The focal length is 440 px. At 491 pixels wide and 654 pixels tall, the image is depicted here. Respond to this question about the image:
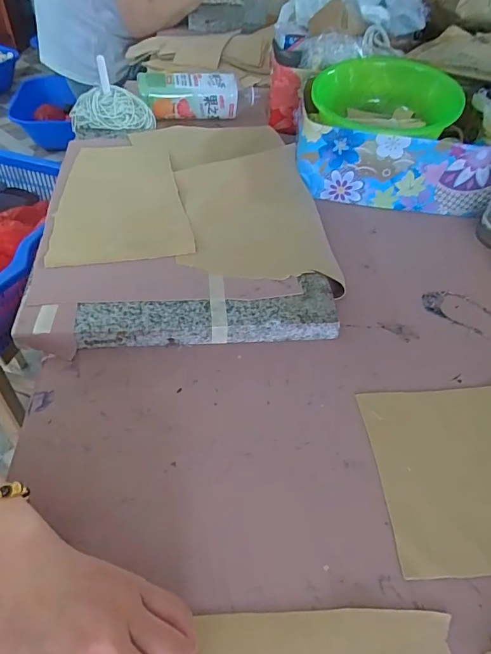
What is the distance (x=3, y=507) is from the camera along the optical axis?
0.25 m

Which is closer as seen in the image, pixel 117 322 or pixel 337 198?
pixel 117 322

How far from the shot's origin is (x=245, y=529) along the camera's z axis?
31.3 centimetres

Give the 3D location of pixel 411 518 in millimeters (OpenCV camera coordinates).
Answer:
(123, 141, 322)

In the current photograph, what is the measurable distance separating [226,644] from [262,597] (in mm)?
34

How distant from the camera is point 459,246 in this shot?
1.796 feet

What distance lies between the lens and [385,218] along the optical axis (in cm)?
58.3

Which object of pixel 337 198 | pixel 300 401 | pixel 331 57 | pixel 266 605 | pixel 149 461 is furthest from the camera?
pixel 331 57

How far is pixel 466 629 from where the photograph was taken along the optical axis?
0.28m

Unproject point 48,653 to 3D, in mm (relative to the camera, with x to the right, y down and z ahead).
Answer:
(-91, 151, 201)

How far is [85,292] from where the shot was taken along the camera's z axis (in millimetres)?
419

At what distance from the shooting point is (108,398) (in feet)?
1.22

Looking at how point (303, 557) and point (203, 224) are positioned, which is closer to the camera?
point (303, 557)

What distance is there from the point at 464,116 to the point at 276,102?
0.28 meters

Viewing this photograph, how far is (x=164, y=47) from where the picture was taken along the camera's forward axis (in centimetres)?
93.1

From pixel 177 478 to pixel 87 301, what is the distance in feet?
0.63

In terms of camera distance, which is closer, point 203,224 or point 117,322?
point 117,322

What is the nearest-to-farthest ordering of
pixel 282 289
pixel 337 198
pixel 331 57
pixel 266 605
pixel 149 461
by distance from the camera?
pixel 266 605, pixel 149 461, pixel 282 289, pixel 337 198, pixel 331 57

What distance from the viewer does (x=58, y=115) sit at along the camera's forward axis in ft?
6.49

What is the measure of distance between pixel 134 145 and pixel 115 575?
549 mm

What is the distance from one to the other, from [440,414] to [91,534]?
0.984 ft

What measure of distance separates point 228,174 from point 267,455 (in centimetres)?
35.6

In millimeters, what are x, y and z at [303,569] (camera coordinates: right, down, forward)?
(39, 165, 295)
